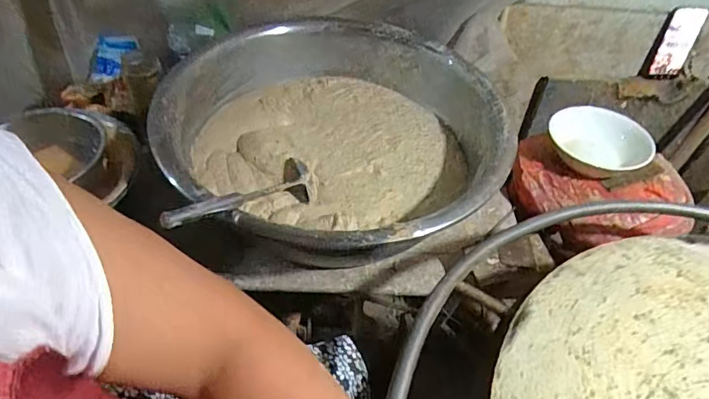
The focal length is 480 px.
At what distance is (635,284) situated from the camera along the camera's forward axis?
1.873 feet

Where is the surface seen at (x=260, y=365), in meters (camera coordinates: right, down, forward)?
(-0.060, 0.105, 0.304)

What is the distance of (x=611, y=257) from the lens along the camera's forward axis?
23.54 inches

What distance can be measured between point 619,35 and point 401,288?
2.557ft

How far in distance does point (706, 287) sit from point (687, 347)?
10.5cm

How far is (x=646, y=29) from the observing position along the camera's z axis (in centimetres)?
105.8

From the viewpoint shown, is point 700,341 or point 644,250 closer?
point 700,341

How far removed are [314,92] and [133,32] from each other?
471 mm

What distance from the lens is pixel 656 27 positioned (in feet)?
3.448

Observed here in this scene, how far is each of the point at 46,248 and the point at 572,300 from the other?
1.719 ft

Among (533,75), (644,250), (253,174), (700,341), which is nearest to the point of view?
(700,341)

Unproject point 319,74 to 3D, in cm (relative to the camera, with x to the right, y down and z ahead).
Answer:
(-8.1, -29.1, 111.1)

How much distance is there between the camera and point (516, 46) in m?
1.065

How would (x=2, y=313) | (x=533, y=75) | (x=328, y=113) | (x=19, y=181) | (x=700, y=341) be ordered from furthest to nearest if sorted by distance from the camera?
1. (x=533, y=75)
2. (x=328, y=113)
3. (x=700, y=341)
4. (x=19, y=181)
5. (x=2, y=313)

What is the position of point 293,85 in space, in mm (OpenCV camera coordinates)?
(-129, -242, 1019)

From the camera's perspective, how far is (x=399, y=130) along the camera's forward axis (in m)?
0.962

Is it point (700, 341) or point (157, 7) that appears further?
point (157, 7)

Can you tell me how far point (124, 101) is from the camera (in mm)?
998

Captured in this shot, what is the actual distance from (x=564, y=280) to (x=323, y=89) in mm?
652

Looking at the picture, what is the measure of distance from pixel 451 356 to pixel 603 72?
0.765 m

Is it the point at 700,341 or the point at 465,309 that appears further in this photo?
the point at 465,309

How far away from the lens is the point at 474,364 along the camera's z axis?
1122 mm

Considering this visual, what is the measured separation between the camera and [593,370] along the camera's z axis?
19.24 inches
